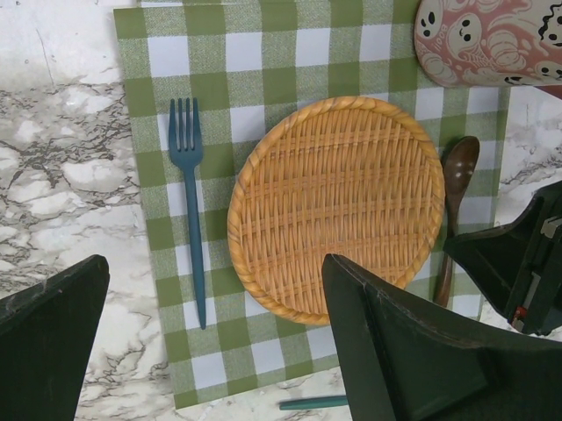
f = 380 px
**Quick question: the mug at column 491, row 43 or the blue fork at column 183, row 140, which is farther from the gripper's fingertips?**
The mug

**To place the brown wooden spoon at column 460, row 162 at the blue fork at column 183, row 140, which direction across the image would it travel, left or right?**
Left

**To get to the mug at column 491, row 43, does the brown wooden spoon at column 460, row 162 need to travel up or down in the frame?**
Up

